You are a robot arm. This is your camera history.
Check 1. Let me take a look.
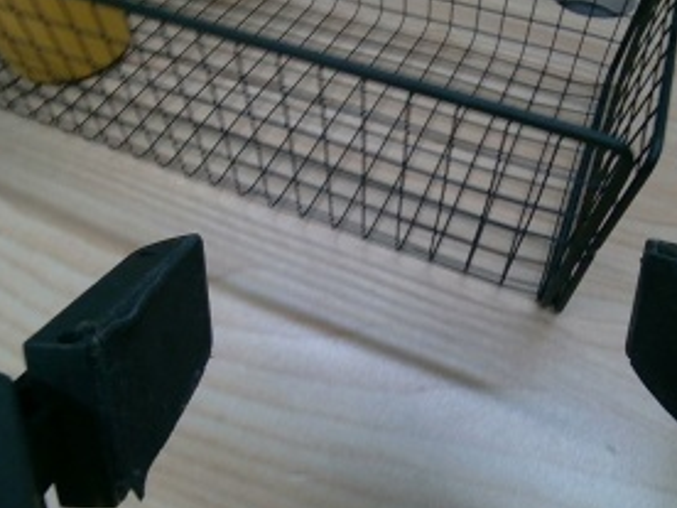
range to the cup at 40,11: 23 centimetres
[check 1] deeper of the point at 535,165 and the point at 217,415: the point at 535,165
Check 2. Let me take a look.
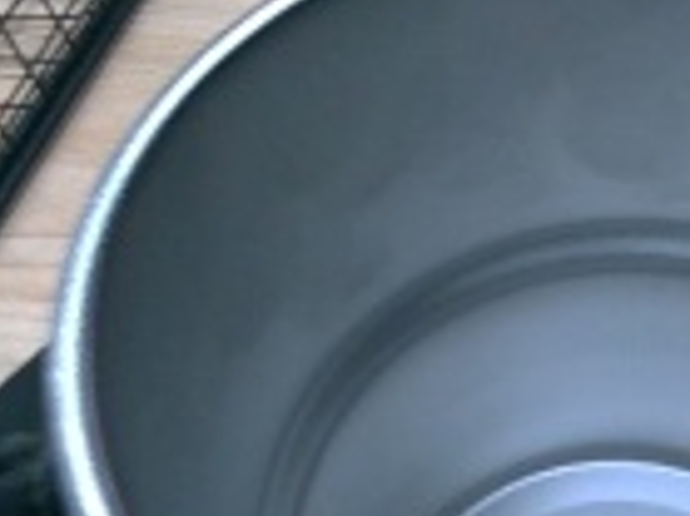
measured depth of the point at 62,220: 20 centimetres
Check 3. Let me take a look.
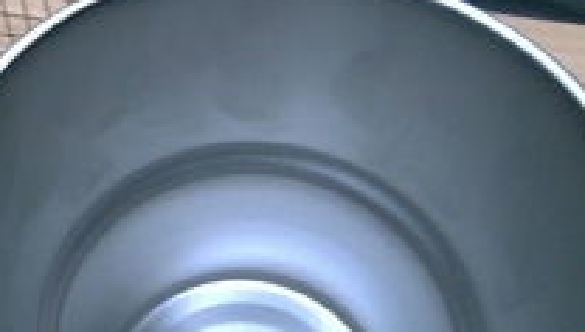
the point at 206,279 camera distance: 12 centimetres
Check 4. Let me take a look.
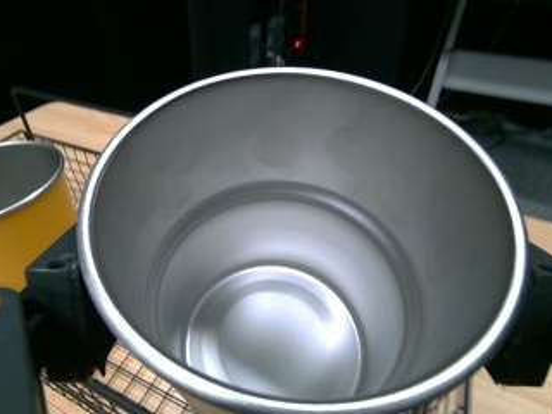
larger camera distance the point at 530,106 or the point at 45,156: the point at 530,106
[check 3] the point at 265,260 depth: 13 centimetres
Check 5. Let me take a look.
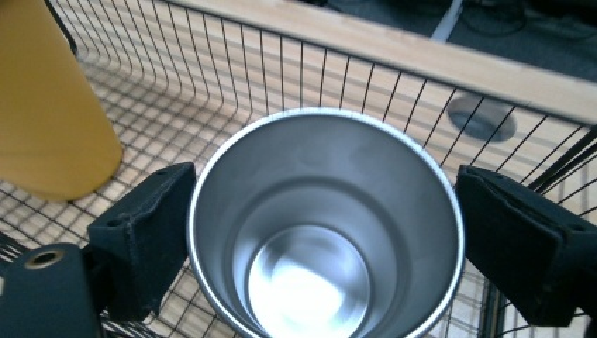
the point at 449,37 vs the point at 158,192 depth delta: 130 centimetres
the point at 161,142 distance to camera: 21 centimetres
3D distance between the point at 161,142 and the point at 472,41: 154 centimetres
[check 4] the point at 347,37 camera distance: 161 centimetres
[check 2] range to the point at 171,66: 22 centimetres
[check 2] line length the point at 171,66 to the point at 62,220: 4 centimetres
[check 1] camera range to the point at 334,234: 20 centimetres
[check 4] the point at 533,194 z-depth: 139 centimetres
